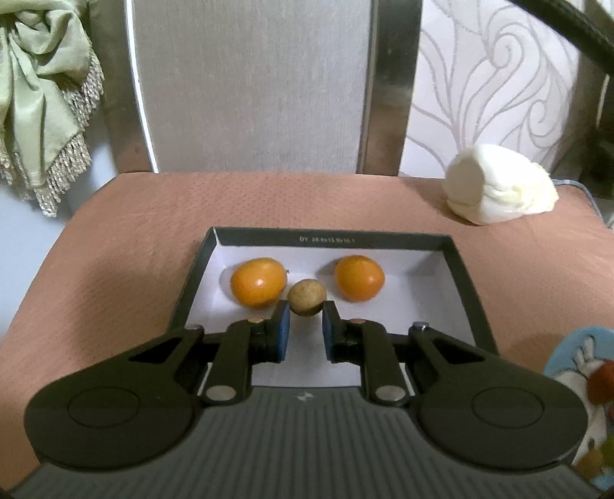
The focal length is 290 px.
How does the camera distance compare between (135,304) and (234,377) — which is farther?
(135,304)

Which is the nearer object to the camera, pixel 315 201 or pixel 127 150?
pixel 315 201

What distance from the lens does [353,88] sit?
0.300 meters

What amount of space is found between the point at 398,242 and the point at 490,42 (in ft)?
1.274

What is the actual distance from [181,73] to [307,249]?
25.7 cm

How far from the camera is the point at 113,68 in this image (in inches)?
9.33

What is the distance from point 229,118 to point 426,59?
28.4 cm

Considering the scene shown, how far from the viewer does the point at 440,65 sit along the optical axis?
1.065ft

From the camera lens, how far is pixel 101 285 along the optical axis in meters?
0.195

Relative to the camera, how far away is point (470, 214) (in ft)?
0.829

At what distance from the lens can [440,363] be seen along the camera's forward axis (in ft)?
0.217

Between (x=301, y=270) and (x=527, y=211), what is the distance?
0.870 feet

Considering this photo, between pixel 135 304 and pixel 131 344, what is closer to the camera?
pixel 131 344

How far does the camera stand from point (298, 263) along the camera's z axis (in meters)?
0.201

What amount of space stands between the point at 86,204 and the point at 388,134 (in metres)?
0.395

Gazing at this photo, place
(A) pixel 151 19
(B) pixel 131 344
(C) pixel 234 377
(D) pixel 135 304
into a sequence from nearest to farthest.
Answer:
1. (C) pixel 234 377
2. (B) pixel 131 344
3. (D) pixel 135 304
4. (A) pixel 151 19

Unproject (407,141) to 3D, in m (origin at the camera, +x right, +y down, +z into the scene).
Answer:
(0.157, -0.156, 0.410)

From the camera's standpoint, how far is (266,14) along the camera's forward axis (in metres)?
0.235

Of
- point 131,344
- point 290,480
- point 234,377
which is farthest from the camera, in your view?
point 131,344

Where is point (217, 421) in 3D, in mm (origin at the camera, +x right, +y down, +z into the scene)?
(-19, 38, 50)

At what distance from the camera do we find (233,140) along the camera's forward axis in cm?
33.4

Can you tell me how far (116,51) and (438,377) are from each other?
0.398 metres

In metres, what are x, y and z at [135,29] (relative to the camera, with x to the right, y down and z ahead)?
(-0.197, -0.245, 0.217)
